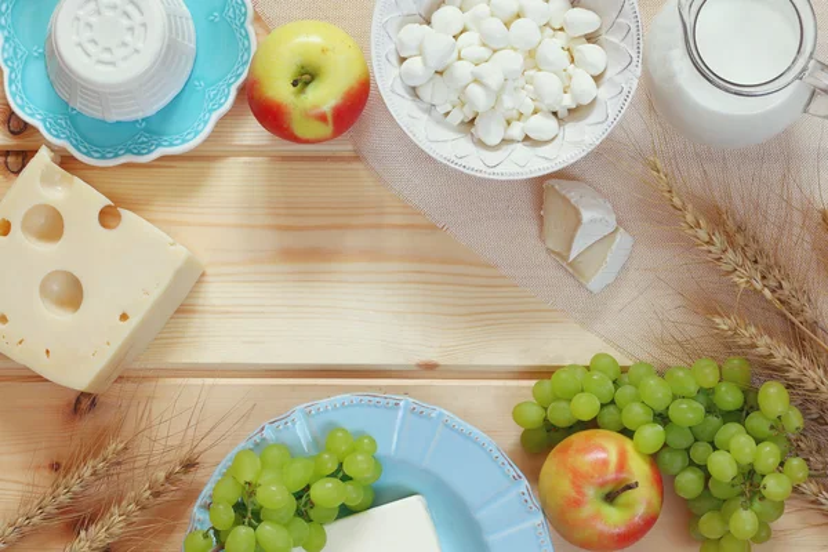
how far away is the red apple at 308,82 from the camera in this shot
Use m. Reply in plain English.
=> It's about 0.890 m away.
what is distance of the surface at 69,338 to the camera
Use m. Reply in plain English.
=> About 0.915 m from the camera.
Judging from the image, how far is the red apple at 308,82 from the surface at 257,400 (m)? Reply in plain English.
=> I get 0.207 m.
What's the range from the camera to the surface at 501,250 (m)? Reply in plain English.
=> Roughly 0.931 m.
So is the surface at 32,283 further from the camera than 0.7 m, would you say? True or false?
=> True.
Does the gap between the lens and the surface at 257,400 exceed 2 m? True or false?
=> False.
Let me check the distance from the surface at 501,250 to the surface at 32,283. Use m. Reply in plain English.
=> Straight line: 0.297 m.
